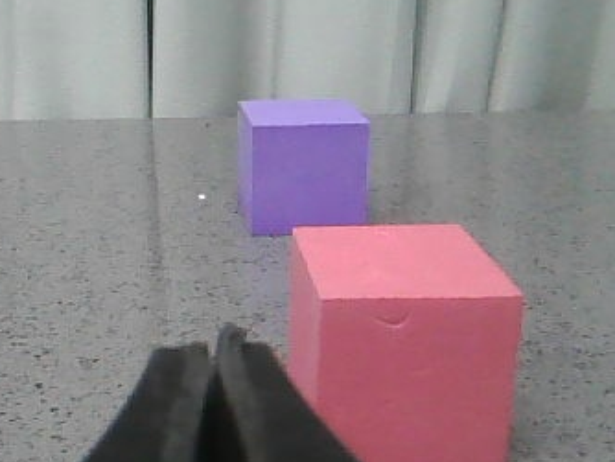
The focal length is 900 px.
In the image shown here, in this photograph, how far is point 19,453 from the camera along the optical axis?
11.30 inches

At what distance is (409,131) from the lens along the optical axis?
0.69 metres

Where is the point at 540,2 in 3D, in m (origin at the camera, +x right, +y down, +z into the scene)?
(0.181, -0.179, 0.727)

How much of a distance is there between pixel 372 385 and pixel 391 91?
48.3 cm

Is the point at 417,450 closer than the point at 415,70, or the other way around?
the point at 417,450

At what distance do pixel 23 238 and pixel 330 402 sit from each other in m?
0.25

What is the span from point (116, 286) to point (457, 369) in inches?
7.50

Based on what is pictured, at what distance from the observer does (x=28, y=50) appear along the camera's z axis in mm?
682

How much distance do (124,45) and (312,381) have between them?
1.555ft

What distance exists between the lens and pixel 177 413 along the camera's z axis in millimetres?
97

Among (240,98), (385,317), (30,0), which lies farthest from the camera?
(240,98)

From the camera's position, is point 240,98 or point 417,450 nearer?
point 417,450

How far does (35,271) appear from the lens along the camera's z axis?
42.4cm

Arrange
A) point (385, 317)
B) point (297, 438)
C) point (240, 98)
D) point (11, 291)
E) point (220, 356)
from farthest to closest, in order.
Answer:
point (240, 98) → point (11, 291) → point (385, 317) → point (220, 356) → point (297, 438)

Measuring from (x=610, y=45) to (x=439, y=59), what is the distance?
5.59 inches

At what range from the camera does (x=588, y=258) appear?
46.1cm

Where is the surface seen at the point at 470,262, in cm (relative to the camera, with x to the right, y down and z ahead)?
(5.0, 1.0, 29.1)

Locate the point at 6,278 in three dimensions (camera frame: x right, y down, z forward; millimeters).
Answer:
(-141, 23, 414)

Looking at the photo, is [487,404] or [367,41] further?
[367,41]

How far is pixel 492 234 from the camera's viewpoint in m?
0.49

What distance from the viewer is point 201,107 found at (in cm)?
72.0

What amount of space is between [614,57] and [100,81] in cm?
41.6

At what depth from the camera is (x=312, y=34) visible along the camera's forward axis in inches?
27.75
